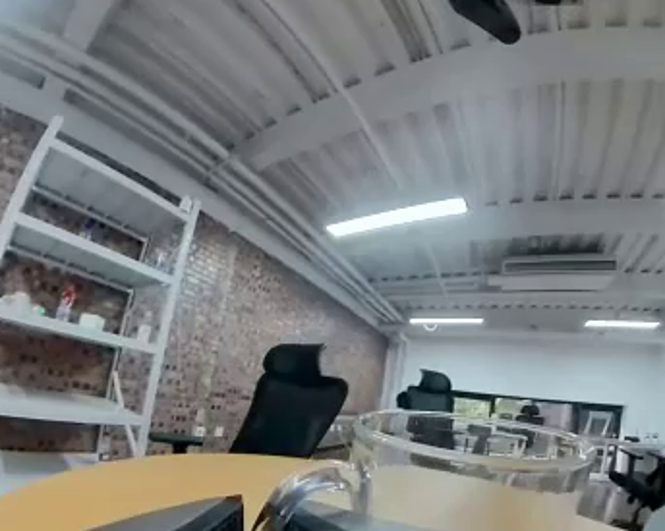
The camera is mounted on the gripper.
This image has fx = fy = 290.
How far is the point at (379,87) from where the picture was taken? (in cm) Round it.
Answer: About 195 centimeters from the camera.
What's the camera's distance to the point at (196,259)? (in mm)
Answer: The depth is 2425 millimeters.
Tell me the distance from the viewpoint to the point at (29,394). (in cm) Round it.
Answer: 92 centimeters.
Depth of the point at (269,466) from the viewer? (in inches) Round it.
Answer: I'd estimate 21 inches.
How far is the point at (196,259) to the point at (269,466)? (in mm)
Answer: About 2222 millimeters.
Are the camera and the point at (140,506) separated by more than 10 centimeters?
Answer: Yes.
